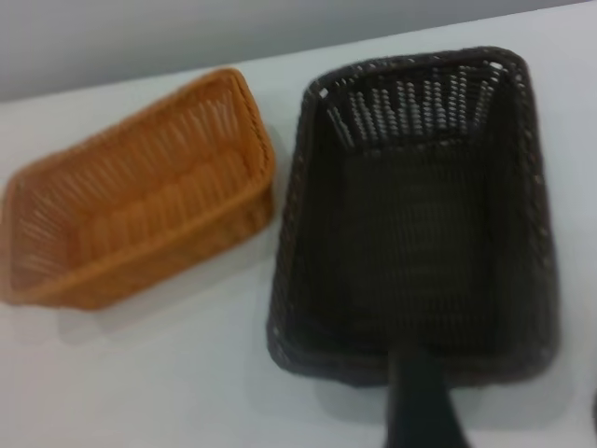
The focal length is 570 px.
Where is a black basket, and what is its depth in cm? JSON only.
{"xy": [420, 214], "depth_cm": 54.2}
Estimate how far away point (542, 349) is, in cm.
35.8
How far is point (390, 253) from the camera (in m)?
0.53
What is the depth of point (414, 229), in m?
0.54
